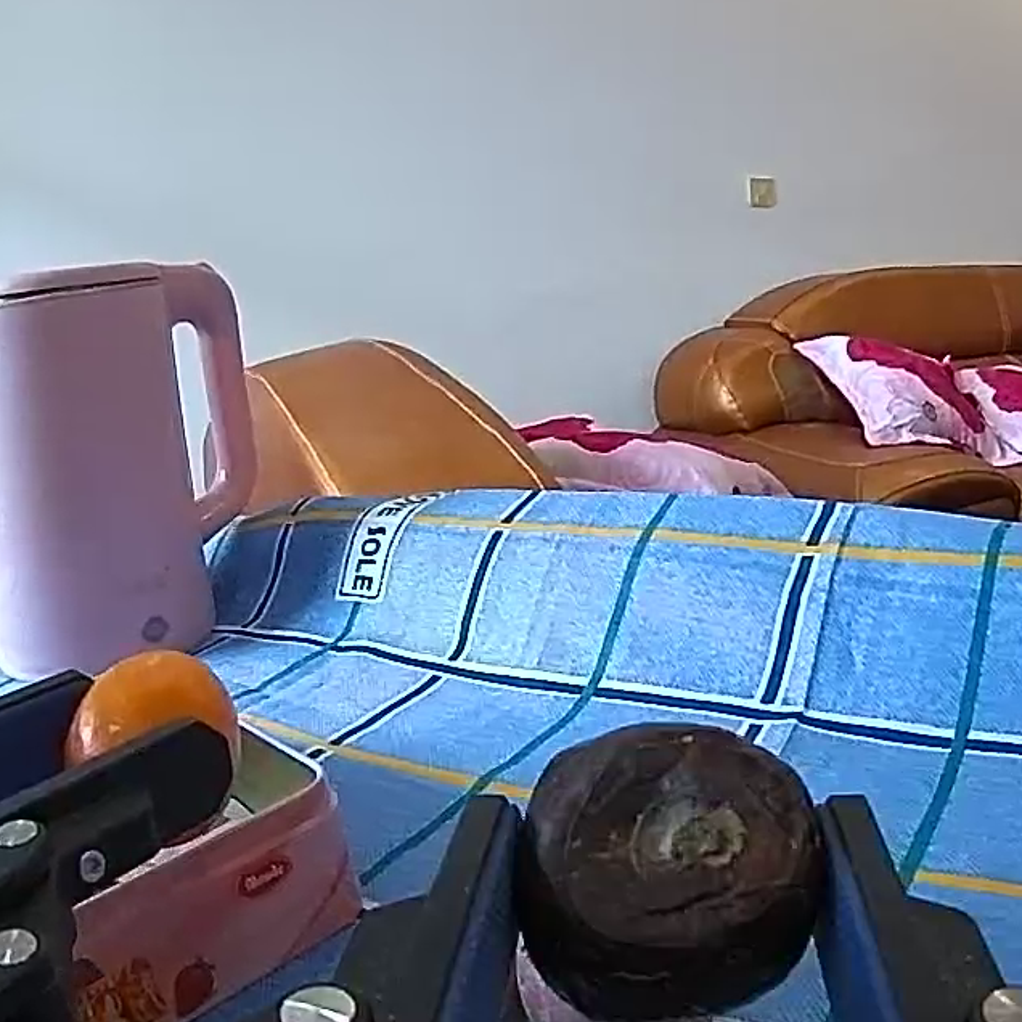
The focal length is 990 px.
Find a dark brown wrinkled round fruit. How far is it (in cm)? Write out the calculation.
Location: (667, 884)
Edge pixels: (516, 873), (823, 873)
Span in pixels = 823 - 516 = 307 px
True span ≈ 3.5 cm
Distance = focal length × true span / span in pixels = 990 × 3.5 / 307 = 11.3 cm
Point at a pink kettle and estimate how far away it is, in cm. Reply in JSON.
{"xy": [79, 465], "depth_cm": 44.0}
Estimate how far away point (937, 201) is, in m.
3.023
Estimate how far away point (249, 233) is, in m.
2.101
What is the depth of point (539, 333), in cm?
251.9
